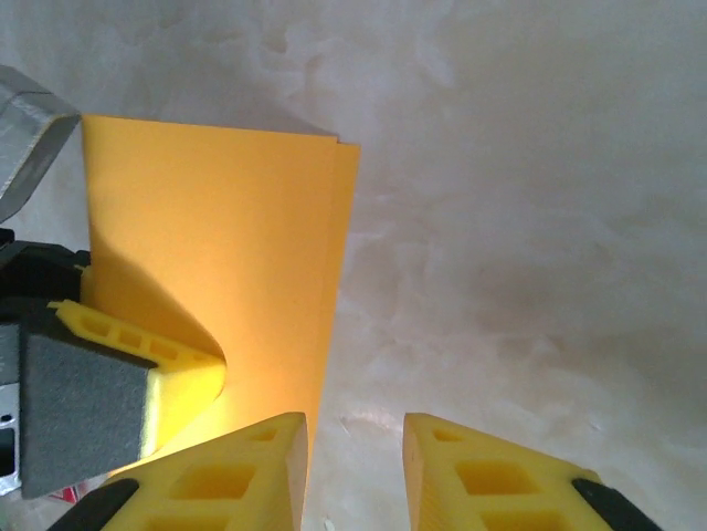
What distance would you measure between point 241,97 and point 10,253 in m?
0.104

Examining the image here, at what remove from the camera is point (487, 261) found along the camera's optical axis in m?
0.124

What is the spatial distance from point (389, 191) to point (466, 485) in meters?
0.093

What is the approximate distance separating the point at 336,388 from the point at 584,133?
4.43 inches

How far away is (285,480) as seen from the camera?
0.226 ft

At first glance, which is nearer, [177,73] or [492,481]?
[492,481]

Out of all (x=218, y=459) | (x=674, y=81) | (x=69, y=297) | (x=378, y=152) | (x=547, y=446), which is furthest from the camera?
(x=69, y=297)

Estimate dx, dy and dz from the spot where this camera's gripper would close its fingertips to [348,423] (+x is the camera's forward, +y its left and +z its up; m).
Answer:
(0.063, 0.002, -0.020)

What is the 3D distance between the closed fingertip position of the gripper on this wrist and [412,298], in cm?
5.5

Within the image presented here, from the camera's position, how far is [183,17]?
19.5 centimetres

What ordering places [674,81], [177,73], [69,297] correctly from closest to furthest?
[674,81], [69,297], [177,73]

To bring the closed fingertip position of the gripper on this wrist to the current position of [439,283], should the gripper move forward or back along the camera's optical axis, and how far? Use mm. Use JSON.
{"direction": "forward", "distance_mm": 40}

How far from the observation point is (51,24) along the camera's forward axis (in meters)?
0.270

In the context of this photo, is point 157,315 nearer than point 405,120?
No

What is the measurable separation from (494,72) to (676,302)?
0.074m

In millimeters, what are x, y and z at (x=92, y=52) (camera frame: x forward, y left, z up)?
(244, 148, 123)

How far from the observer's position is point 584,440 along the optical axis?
112 millimetres

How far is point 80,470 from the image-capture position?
0.137 meters

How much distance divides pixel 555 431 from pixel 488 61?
0.103 m

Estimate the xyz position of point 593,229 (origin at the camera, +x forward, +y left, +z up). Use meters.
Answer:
(0.108, -0.060, 0.010)

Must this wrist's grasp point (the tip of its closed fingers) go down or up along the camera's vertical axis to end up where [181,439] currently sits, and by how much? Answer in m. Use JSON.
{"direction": "down", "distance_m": 0.029}

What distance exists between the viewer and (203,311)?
6.18 inches

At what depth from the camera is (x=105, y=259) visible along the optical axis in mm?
151

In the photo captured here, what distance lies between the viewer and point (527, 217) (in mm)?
117

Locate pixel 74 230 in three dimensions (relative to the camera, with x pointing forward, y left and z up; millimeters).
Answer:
(269, 174, 25)

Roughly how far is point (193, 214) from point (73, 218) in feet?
0.560
